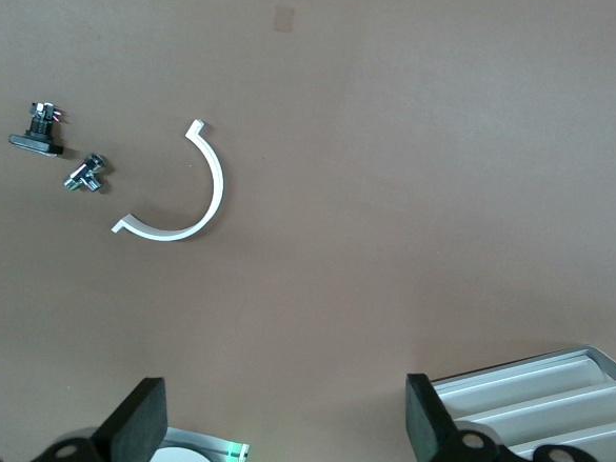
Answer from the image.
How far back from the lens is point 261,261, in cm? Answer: 59.7 cm.
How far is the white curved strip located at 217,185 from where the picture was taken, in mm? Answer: 556 mm.
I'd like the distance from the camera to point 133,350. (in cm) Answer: 63.8 cm.
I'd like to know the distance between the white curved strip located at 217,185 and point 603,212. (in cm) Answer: 54.6 cm.
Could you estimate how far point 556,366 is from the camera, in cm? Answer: 60.2 cm.
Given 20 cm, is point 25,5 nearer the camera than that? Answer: No.
